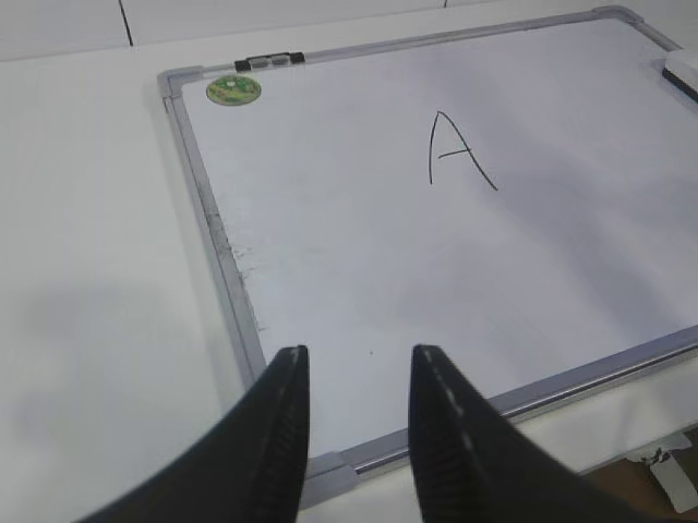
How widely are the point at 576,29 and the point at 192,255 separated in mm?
567

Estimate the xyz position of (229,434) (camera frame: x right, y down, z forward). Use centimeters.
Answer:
(-1.8, 2.9, 8.1)

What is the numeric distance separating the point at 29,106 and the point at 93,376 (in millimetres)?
325

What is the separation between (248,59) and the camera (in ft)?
1.956

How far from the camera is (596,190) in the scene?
486 mm

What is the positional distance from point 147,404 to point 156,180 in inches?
8.30

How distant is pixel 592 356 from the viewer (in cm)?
37.1

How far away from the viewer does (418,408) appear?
0.349ft

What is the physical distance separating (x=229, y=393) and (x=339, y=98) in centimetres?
33.7

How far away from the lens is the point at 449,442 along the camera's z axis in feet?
0.271

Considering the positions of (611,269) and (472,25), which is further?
(472,25)

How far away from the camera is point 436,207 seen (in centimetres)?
46.1

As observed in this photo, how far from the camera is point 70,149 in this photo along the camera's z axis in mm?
493

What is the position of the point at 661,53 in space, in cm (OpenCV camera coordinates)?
(37.9, -23.1, 65.7)

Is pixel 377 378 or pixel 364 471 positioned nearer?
pixel 364 471

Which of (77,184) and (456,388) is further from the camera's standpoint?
(77,184)

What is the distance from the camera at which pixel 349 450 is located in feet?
1.046

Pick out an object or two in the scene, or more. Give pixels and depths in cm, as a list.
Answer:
- board [213, 219]: 43.9 cm
